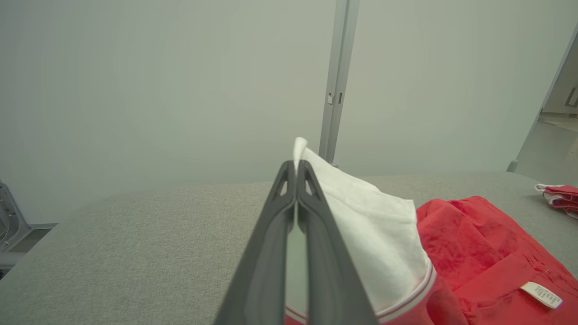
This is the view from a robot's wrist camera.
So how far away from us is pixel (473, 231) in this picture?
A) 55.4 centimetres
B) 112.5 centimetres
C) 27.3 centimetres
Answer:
C
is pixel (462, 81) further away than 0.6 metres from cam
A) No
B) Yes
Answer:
B
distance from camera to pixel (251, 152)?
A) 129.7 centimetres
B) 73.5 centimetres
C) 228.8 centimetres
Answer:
B
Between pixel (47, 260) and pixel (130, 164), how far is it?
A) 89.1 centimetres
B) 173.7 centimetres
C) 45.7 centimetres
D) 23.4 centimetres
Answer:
C
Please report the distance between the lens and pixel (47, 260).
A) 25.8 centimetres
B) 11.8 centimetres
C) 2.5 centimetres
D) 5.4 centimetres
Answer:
A
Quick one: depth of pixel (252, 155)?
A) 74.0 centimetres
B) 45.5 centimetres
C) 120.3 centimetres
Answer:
A
